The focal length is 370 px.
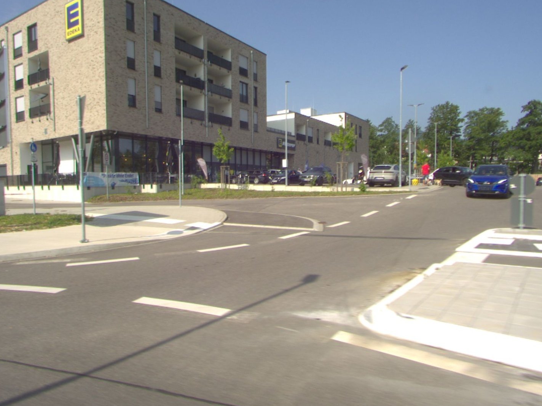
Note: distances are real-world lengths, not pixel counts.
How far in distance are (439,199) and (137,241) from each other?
1582 centimetres

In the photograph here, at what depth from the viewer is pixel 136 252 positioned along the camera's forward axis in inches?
353

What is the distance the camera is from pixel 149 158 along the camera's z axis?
3600 centimetres

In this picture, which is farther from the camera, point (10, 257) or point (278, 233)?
point (278, 233)

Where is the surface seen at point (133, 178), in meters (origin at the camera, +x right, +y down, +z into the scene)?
(-11.01, -1.87, 29.34)

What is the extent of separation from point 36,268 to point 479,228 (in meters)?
12.4

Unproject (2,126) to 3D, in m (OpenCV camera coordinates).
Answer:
(-8.41, -2.30, 11.24)

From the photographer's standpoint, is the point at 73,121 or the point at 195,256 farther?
the point at 73,121

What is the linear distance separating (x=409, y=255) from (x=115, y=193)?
952 inches

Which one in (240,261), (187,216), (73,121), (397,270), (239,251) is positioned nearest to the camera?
(397,270)

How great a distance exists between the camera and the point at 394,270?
23.3 ft

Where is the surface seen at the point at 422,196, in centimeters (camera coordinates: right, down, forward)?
(832, -34, 2112)

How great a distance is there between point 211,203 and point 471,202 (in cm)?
1366

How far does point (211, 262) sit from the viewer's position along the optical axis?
7771 mm

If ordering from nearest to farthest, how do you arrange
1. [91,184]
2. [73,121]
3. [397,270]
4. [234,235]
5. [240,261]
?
[397,270]
[240,261]
[234,235]
[91,184]
[73,121]

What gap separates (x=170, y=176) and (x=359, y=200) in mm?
18240

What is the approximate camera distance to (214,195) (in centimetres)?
2729

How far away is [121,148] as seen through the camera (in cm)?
3975

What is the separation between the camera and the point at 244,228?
13337 millimetres

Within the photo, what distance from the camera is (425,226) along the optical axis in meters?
12.9

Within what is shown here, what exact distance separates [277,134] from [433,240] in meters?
42.8

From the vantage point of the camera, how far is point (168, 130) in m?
34.8

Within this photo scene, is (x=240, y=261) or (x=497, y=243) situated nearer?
(x=240, y=261)
